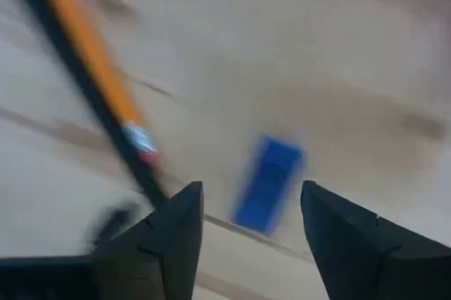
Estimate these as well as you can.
**Question:** Could you estimate how far the blue eraser is from the camera? No need to be exact. Say it as you would aloud.
**Answer:** Five inches.

